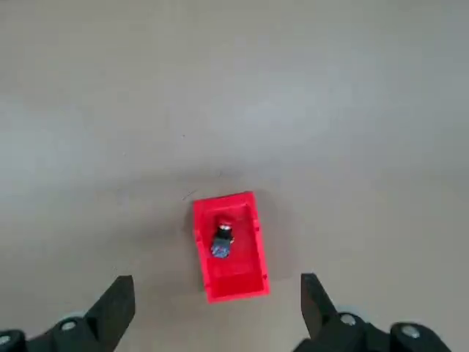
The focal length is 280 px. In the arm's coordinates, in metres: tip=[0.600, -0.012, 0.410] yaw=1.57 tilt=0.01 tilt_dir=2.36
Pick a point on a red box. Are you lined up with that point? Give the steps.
Red box: at (245, 274)
Going straight down, the gripper lands at: (231, 182)
Offset right in the image ≈ 0.026 m
Offset up in the image ≈ -0.183 m
Image right, in the arm's axes = (cos(yaw), sin(yaw)) = (cos(1.57), sin(1.57)) = (0.001, 1.000)
Image up, in the arm's axes = (-sin(yaw), cos(yaw)) = (-1.000, 0.001)
Move = offset right × image right + offset up × image up = 0.026 × (0.001, 1.000) + (-0.183) × (-1.000, 0.001) = (0.183, 0.026) m
Target = tip + move = (0.600, -0.012) + (0.183, 0.026) = (0.783, 0.014) m
Length of the move = √(0.183² + 0.026²) = 0.185 m
Lined up (within 0.02 m)? 0.185 ≥ 0.02, so no
